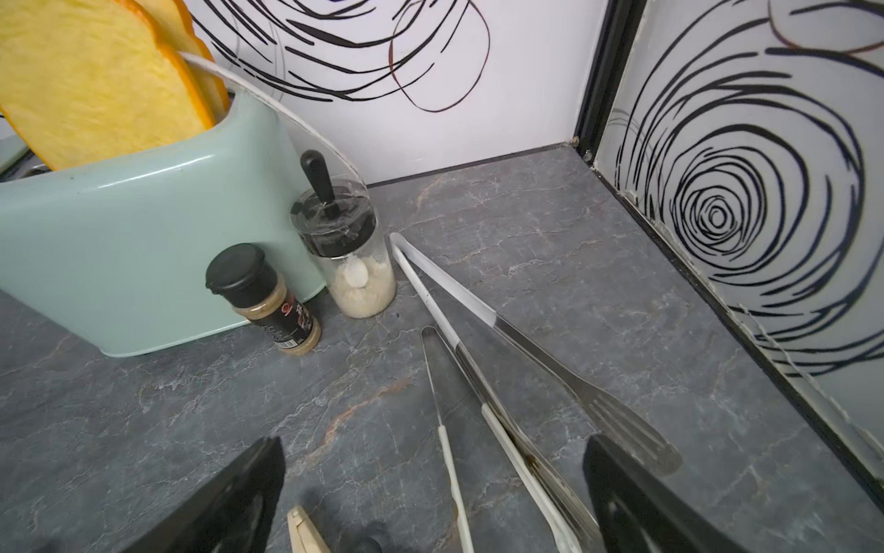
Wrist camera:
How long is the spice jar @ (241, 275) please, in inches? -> ~4.2 in
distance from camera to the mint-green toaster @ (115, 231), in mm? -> ~205 mm
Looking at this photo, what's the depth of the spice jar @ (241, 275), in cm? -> ~20.9 cm
